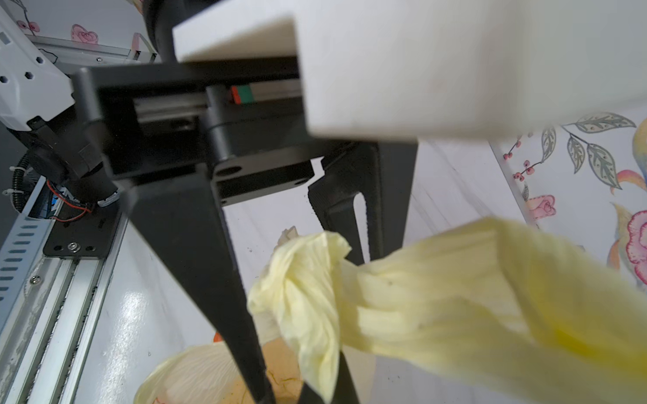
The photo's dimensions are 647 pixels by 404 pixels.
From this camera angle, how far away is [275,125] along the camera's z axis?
86mm

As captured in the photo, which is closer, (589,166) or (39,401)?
(39,401)

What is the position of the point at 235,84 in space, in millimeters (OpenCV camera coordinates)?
(-25, -31, 83)

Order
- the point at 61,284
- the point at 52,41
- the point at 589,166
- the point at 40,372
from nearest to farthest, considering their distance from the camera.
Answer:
the point at 40,372 < the point at 61,284 < the point at 589,166 < the point at 52,41

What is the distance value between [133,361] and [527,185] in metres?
0.756

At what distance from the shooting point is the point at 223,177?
0.280 feet

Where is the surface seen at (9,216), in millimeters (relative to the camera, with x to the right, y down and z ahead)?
(-416, 19, 390)

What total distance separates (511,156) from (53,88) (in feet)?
2.649

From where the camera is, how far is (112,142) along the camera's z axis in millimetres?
72

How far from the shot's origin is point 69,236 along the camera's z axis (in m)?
0.384

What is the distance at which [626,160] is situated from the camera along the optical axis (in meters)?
0.470

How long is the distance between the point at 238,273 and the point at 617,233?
2.114 ft

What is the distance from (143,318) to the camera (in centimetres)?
36.1

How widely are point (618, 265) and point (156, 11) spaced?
26.34 inches

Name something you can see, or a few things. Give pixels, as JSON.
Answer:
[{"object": "bunched handle", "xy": [297, 288]}]

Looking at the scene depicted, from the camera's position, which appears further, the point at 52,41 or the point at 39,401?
the point at 52,41

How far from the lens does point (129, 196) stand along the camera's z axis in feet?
0.224

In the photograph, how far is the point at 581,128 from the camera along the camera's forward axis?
1.770 ft
